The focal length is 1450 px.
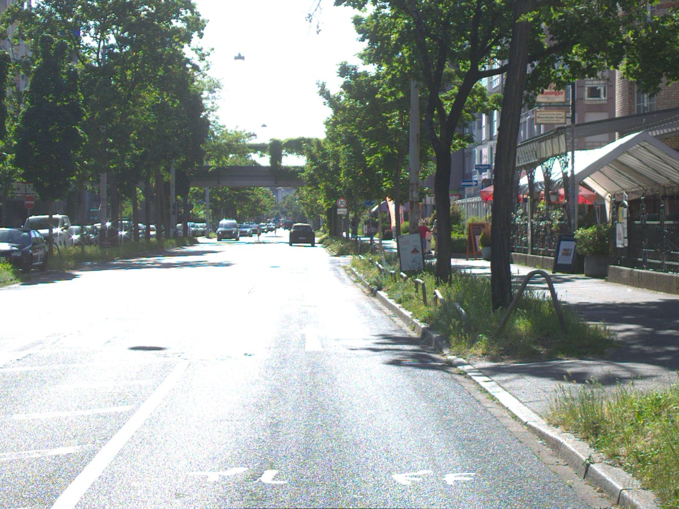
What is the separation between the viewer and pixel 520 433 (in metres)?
11.0

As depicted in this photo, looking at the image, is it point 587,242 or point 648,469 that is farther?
point 587,242

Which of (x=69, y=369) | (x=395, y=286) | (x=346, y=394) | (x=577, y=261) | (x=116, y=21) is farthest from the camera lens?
(x=116, y=21)

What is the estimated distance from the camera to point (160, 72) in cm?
6960

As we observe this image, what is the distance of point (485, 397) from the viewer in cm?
1357

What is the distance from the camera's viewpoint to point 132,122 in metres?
72.0

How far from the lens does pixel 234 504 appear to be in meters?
7.98

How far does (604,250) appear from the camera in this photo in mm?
34424

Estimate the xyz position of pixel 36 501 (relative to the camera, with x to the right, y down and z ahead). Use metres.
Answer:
(-1.69, 1.37, 8.10)

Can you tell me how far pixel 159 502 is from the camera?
320 inches

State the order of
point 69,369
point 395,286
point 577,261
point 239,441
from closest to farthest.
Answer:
point 239,441 → point 69,369 → point 395,286 → point 577,261

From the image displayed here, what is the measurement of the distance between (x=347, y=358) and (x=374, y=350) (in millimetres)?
1387

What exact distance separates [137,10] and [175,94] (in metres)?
4.58

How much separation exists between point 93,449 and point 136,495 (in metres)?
1.58

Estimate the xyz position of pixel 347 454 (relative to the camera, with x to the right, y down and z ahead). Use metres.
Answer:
(0.05, 1.35, 9.88)

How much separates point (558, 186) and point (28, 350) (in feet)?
85.2

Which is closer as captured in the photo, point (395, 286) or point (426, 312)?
point (426, 312)

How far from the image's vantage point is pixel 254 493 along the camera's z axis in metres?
8.36

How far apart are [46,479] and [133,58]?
6298cm

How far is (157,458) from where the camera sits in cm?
955

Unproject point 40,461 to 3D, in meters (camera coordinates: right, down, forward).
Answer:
(-1.93, 1.33, 9.37)

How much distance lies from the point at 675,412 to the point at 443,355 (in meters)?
8.09
